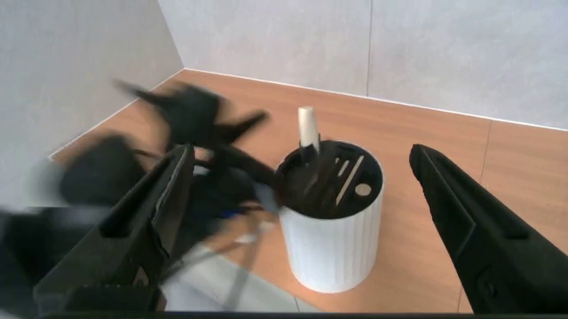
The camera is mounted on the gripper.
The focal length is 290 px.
**Question:** How far does the point at (426, 94) lie from the point of view of this shot? (Unit: mm) Reply in plain English.
**Answer:** 752 mm or so.

**Question:** what depth is the point at (1, 193) at
(Unit: mm) Reply in plain English.
**Answer:** That's 805 mm.

**Question:** Not the pixel distance, the real one: how far is the point at (396, 175) from the point at (329, 295)? (Unit: mm) Reply in plain English.
**Answer:** Approximately 310 mm.

**Question:** For this image, is the point at (329, 295) less than 200 mm away from the camera?
**Answer:** nope

**Question:** What's the distance to the point at (398, 75) from the camera position? (Unit: mm) Reply in plain English.
**Answer:** It's about 757 mm away.

**Question:** What's the length of the vector from the point at (1, 193) to the point at (398, 75)? (Unit: mm) Reply in plain English.
**Answer:** roughly 1146 mm

**Question:** Next: the point at (184, 28) or the point at (396, 175), which is closer to the camera? Reply in plain English.
**Answer:** The point at (396, 175) is nearer.

